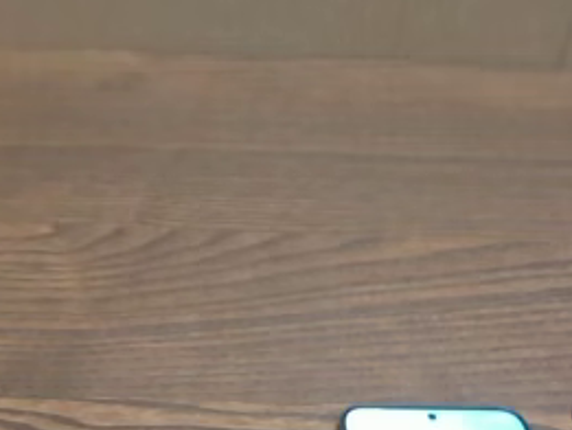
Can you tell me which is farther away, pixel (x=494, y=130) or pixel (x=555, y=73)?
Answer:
Pixel (x=555, y=73) is more distant.
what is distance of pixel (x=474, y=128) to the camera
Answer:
Looks like 53.7 centimeters.
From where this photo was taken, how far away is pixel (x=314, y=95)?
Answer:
Pixel (x=314, y=95) sits about 56.2 centimeters away.
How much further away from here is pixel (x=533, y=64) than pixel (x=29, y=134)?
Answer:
by 17.3 centimeters
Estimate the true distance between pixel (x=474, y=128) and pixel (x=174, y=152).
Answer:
About 22.3 centimeters apart.
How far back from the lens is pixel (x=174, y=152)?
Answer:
That's 47.1 centimeters.
